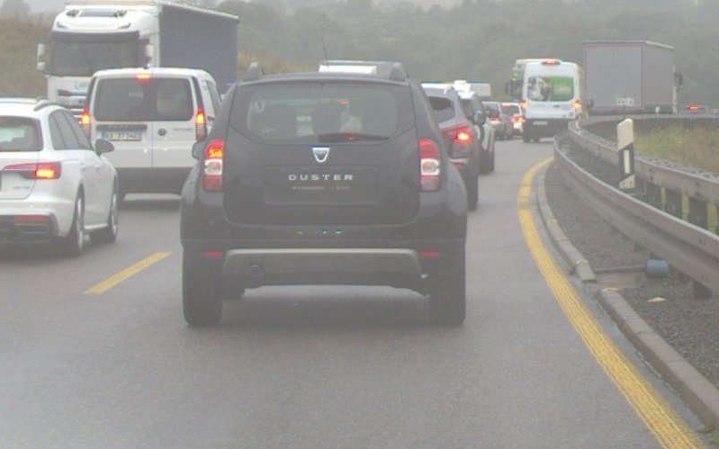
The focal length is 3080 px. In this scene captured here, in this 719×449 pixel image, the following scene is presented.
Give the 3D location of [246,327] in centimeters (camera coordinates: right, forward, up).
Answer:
(-70, 1896, -62)

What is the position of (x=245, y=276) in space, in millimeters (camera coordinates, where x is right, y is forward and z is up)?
(-694, 18701, -314)

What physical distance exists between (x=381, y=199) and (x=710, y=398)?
419 cm

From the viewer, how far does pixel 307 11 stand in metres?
18.6

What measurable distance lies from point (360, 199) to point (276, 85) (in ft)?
2.82

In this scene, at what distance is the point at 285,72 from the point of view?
61.1 ft

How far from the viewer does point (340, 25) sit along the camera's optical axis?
18.5 m

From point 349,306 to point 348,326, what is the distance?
15 centimetres

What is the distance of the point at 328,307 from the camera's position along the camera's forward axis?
18.7 m

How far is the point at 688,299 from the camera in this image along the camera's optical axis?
20.9 meters

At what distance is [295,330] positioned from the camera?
18768mm

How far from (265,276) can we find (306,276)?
262 millimetres

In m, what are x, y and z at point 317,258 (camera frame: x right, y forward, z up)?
(-0.25, 18.62, -0.20)

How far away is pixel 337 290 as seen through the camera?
18.7 meters

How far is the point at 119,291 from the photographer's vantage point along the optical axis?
23103mm

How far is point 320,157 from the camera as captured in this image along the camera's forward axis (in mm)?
18603
